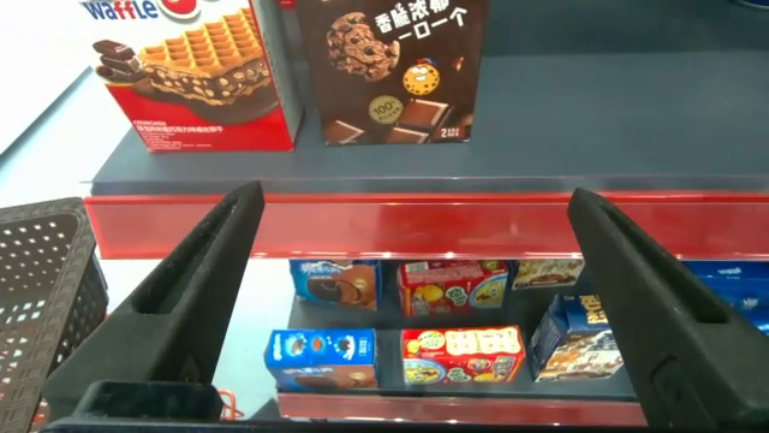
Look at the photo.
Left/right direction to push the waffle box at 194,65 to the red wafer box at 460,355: right.
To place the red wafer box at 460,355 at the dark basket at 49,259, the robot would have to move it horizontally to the left in the image.
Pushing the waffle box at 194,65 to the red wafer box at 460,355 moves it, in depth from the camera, farther
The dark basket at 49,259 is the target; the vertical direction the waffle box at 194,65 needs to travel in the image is down.
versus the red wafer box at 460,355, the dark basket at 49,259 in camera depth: closer
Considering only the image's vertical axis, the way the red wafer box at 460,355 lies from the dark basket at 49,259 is down.
